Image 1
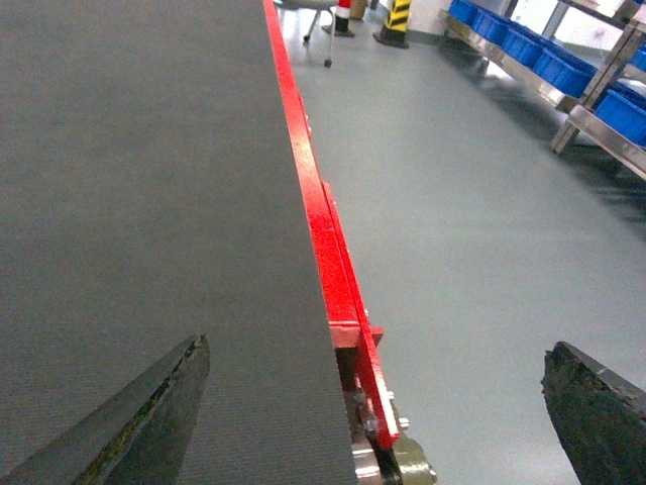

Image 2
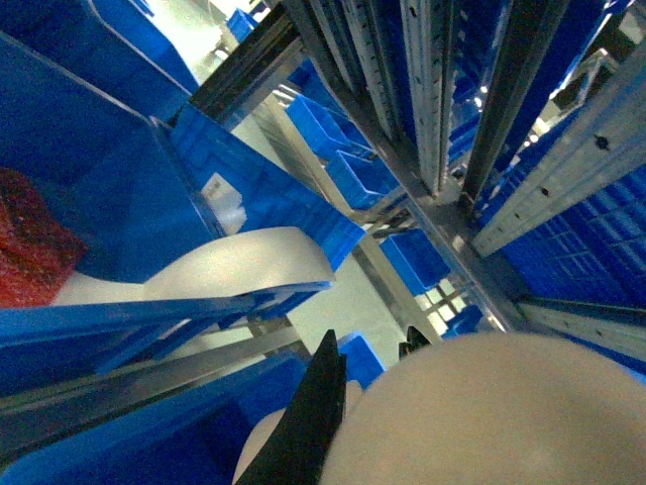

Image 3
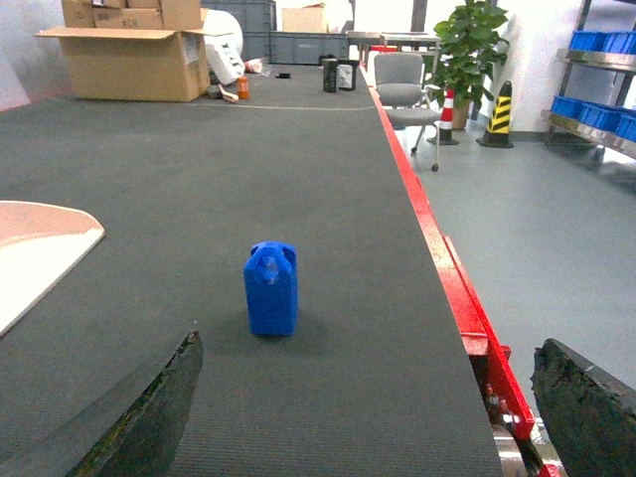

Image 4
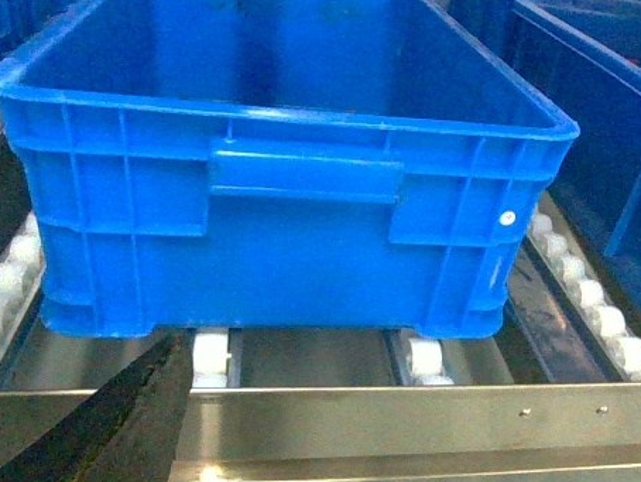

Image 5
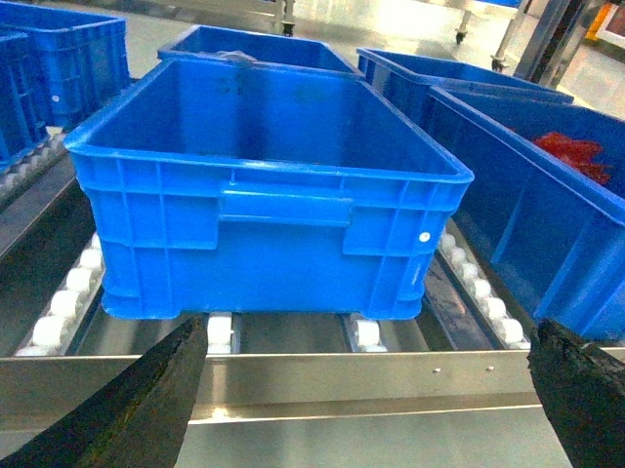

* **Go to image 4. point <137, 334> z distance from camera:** 0.36 metres
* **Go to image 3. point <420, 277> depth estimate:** 0.51 metres
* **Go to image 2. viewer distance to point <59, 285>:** 0.48 metres
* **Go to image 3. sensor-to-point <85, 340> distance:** 0.40 metres
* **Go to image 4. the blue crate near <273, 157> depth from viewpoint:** 0.29 metres
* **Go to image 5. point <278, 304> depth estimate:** 0.38 metres
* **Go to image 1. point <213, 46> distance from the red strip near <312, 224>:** 0.55 metres
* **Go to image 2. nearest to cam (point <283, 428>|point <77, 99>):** point <283, 428>
